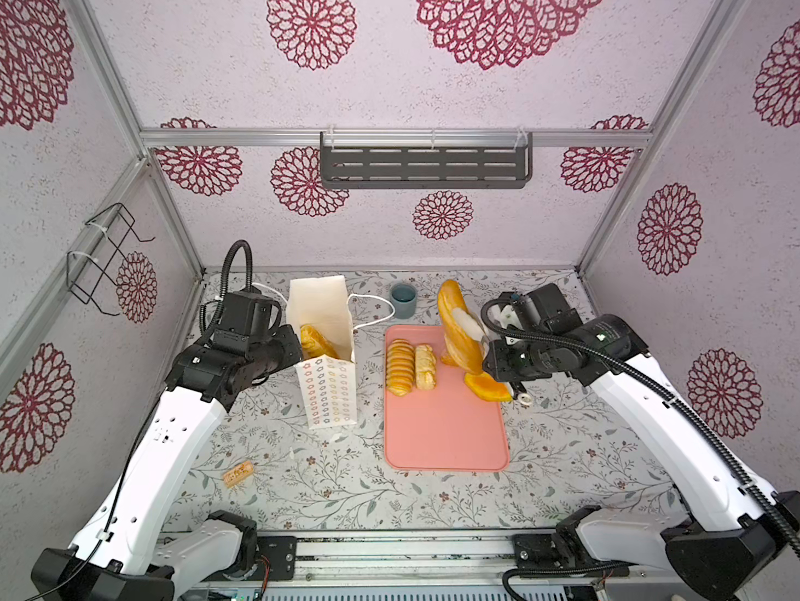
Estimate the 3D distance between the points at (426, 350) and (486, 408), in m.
0.191
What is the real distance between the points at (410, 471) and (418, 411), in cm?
13.7
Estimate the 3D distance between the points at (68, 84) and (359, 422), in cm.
87.3
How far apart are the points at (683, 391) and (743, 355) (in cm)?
16.8
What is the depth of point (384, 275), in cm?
123.7
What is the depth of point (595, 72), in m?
0.860
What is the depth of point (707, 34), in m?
0.787
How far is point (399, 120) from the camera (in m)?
0.937
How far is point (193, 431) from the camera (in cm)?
45.2
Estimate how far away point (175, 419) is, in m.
0.451
